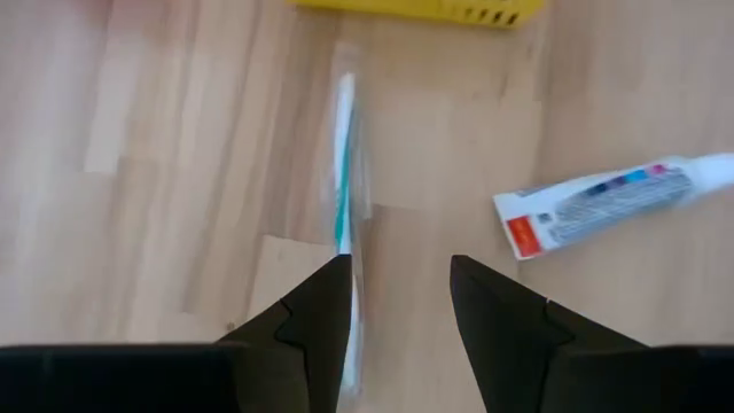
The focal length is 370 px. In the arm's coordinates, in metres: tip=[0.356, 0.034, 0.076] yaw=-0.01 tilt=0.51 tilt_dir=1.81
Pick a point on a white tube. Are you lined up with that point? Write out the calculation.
White tube: at (552, 216)
Where the gripper would land: (411, 270)
Error right in the image: about 0.065 m
Error up in the image: about 0.026 m
Image right, in the arm's axes = (cos(yaw), sin(yaw)) = (cos(-0.01), sin(-0.01)) = (1.000, -0.010)
Image up, in the arm's axes = (-sin(yaw), cos(yaw)) = (0.010, 1.000)
Move = error right * image right + error up * image up = 0.065 * (1.000, -0.010) + 0.026 * (0.010, 1.000) = (0.065, 0.025) m
New position = tip + move = (0.356, 0.034) + (0.065, 0.025) = (0.421, 0.059) m
Length of the move = sqrt(0.065^2 + 0.025^2) = 0.070 m
Lined up (within 0.02 m)? 0.070 >= 0.02, so no
